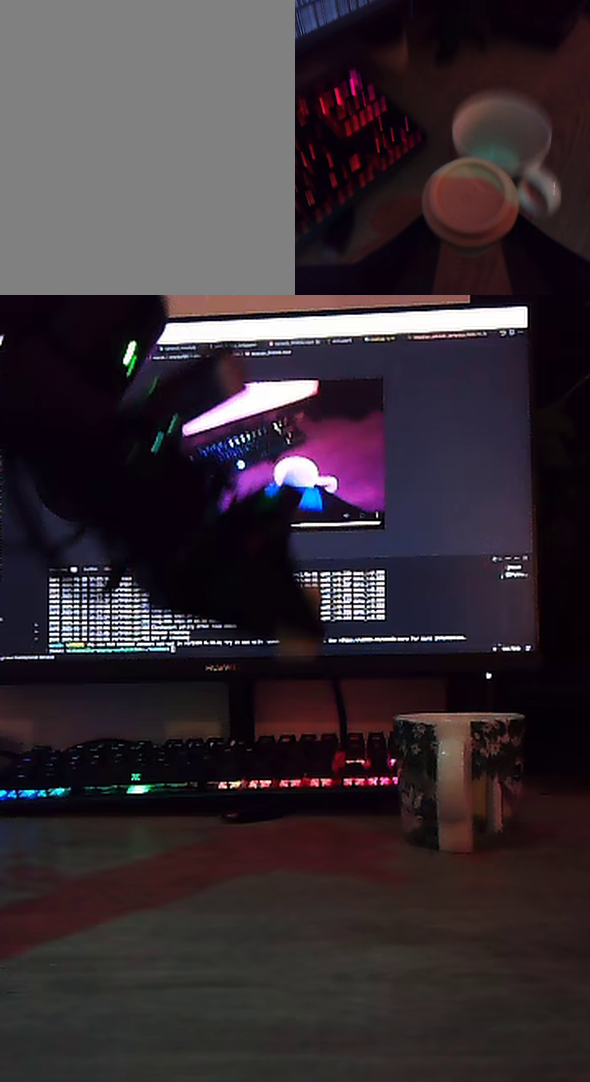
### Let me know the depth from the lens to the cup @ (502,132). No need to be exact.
267 mm

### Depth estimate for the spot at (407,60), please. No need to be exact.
426 mm

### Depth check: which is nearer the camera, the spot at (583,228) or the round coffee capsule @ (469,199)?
the round coffee capsule @ (469,199)

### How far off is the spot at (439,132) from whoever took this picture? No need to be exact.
343 mm

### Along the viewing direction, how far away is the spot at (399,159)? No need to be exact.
303 mm

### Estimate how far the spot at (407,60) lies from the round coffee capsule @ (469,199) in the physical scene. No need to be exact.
372 mm

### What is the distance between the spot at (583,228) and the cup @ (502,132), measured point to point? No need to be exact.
124 mm

